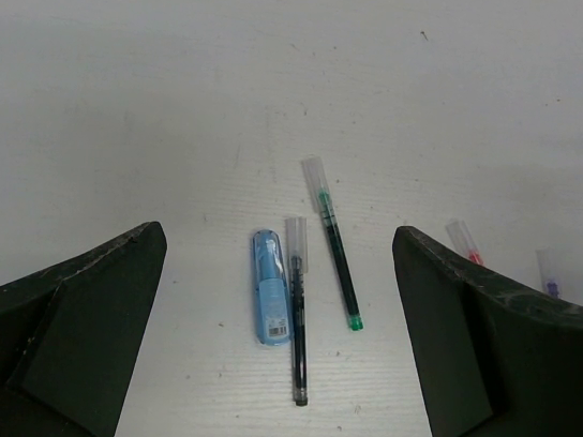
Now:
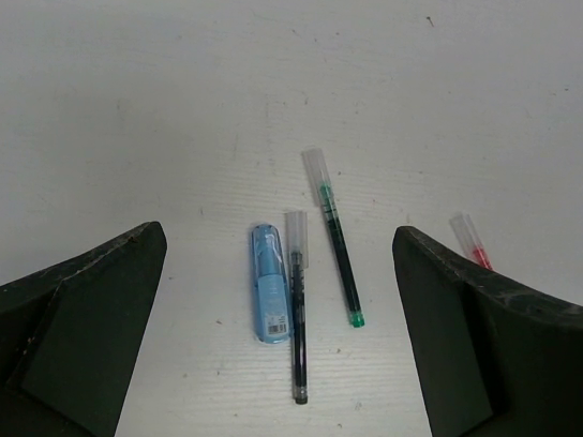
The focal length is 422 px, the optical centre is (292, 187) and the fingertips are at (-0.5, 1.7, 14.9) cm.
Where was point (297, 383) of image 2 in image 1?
[297, 385]
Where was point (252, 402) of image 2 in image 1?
[253, 403]
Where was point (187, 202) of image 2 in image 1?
[190, 209]
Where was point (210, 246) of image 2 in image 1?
[213, 251]
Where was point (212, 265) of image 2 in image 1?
[215, 269]
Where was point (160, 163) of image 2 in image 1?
[165, 171]
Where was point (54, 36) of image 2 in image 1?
[65, 53]
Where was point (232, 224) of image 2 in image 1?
[233, 230]
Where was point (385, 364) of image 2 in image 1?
[383, 367]
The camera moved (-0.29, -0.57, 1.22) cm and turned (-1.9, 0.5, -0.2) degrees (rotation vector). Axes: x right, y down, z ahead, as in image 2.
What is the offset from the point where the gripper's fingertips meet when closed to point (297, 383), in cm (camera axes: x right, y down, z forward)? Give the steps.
In image 1: (297, 385)
Lens distortion: small
Without the rotation = (297, 385) rotated by (1.9, -0.5, 0.2) degrees = (293, 368)
Disparity in y = 368 - 383 = -15 px
Pixels from centre = 368 - 187 = 181 px
Depth = (focal length × move down - pixels from centre × move ahead) / disparity = (422 × (-0.57) - 181 × 1.22) / (-15) = (-240.54 - 220.82) / (-15) = -461.36 / (-15) = 30.8 cm
Right of the camera = (x - centre x) × depth / focal length = (297 - 292) × 30.8 / 422 = 0.4 cm
Down from the camera = (y - centre y) × depth / focal length = (383 - 187) × 30.8 / 422 = 14.3 cm
From the fingertips = (right, down, depth) - fingertips = (0.4, 14.3, 30.8) - (-0.5, 1.7, 14.9) = (0.9, 12.6, 15.9) cm
Between the fingers? no
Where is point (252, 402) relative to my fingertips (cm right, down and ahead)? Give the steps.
In image 1: (253, 403)
Lens distortion: small
Without the rotation = (253, 403) rotated by (1.9, -0.5, 0.2) degrees = (249, 386)
Disparity in y = 386 - 402 = -16 px
Pixels from centre = 386 - 187 = 199 px
Depth = (focal length × move down - pixels from centre × move ahead) / disparity = (422 × (-0.57) - 199 × 1.22) / (-16) = (-240.54 - 242.78) / (-16) = -483.32 / (-16) = 30.2 cm
Right of the camera = (x - centre x) × depth / focal length = (252 - 292) × 30.2 / 422 = -2.9 cm
Down from the camera = (y - centre y) × depth / focal length = (402 - 187) × 30.2 / 422 = 15.4 cm
From the fingertips = (right, down, depth) - fingertips = (-2.9, 15.4, 30.2) - (-0.5, 1.7, 14.9) = (-2.4, 13.7, 15.3) cm
Between the fingers? no
